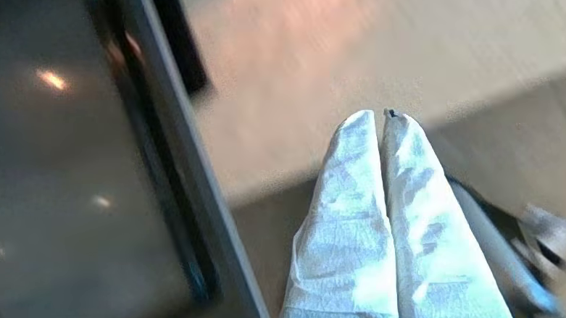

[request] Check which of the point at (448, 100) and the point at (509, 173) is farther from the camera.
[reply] The point at (509, 173).
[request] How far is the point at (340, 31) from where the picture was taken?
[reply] 39.6 cm.
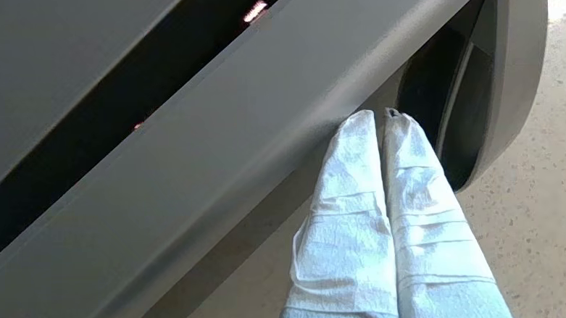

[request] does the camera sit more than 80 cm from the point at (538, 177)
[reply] No.
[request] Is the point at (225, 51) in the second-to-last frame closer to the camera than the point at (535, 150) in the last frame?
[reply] No.
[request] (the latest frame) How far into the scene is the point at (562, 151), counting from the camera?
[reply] 35.8 cm.
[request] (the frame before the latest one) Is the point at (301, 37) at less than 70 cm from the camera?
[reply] Yes.
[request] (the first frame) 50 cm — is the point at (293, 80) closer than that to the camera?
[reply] Yes.
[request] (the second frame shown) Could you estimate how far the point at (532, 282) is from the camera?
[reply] 33.8 cm.
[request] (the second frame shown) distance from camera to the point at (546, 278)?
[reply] 33.7 cm.
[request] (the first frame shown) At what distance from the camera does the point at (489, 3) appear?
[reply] 34.9 cm.
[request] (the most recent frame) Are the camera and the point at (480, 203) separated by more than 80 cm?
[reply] No.
